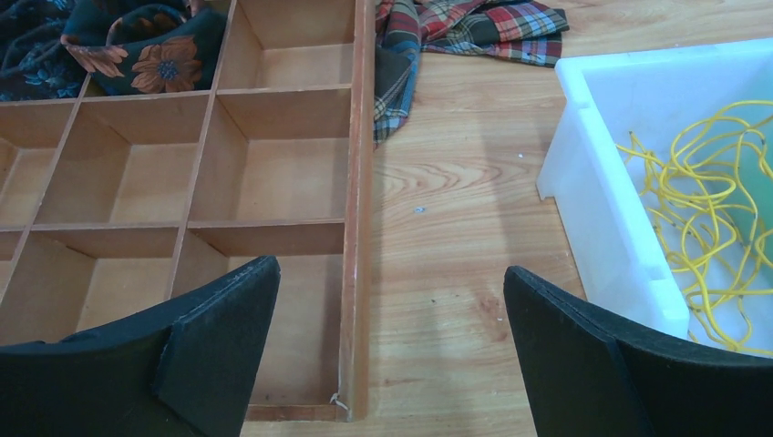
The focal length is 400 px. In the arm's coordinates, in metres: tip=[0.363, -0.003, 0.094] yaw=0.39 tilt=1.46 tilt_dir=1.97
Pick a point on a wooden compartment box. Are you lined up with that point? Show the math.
Wooden compartment box: pixel (165, 186)
Spot straight below the gripper: (406, 337)
Offset right in the image ~ -0.158 m
Offset up in the image ~ 0.093 m
Image right, in the arm's axes = (cos(yaw), sin(yaw)) = (cos(0.39), sin(0.39)) = (0.925, 0.380)
Image up, in the arm's axes = (-sin(yaw), cos(yaw)) = (-0.380, 0.925)
Move = offset right * image right + offset up * image up = -0.158 * (0.925, 0.380) + 0.093 * (-0.380, 0.925) = (-0.181, 0.026) m
Target = tip + move = (0.363, -0.003) + (-0.181, 0.026) = (0.182, 0.023) m
Distance to move = sqrt((-0.181)**2 + 0.026**2) = 0.183 m
Lined up (within 0.02 m)? 0.183 >= 0.02, so no
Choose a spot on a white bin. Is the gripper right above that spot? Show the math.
White bin: pixel (645, 93)
Spot straight below the gripper: (406, 337)
Offset right in the image ~ 0.139 m
Offset up in the image ~ 0.116 m
Image right, in the arm's axes = (cos(yaw), sin(yaw)) = (cos(0.39), sin(0.39)) = (0.925, 0.380)
Image up, in the arm's axes = (-sin(yaw), cos(yaw)) = (-0.380, 0.925)
Move = offset right * image right + offset up * image up = 0.139 * (0.925, 0.380) + 0.116 * (-0.380, 0.925) = (0.084, 0.160) m
Target = tip + move = (0.363, -0.003) + (0.084, 0.160) = (0.447, 0.157) m
Distance to move = sqrt(0.084**2 + 0.160**2) = 0.181 m
Lined up (within 0.02 m)? 0.181 >= 0.02, so no
